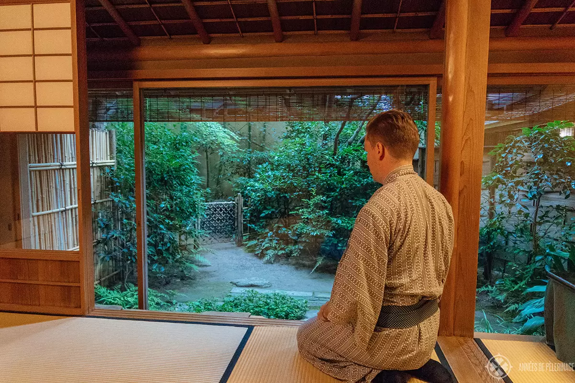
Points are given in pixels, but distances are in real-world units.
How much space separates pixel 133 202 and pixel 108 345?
7.93 ft

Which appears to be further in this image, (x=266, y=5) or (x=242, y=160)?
(x=242, y=160)

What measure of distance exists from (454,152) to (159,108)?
2.50m

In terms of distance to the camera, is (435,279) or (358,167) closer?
(435,279)

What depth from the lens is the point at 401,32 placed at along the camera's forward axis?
2719mm

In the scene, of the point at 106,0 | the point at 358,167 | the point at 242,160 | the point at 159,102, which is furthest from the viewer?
the point at 242,160

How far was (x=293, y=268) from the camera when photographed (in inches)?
164

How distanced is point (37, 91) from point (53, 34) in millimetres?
423

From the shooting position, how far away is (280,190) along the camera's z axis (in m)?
4.07

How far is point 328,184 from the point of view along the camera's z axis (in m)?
3.80

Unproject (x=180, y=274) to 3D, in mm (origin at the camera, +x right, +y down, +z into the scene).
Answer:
(-1411, 1100, 4418)

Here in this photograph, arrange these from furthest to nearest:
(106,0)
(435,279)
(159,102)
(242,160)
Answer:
(242,160), (159,102), (106,0), (435,279)

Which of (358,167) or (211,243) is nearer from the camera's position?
(358,167)

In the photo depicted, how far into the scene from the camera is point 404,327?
4.75 ft

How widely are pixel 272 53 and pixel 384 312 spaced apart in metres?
2.22

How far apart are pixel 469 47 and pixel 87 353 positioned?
2842 millimetres

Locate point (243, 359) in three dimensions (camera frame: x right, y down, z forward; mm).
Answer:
(-239, 909, 1801)

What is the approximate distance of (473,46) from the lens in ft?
6.51

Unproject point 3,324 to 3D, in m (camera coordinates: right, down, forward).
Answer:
(-1.95, 0.91, 2.29)

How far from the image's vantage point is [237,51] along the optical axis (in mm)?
2834

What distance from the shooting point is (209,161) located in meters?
4.53

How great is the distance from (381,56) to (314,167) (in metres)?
1.52

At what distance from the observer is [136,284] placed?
4188 mm
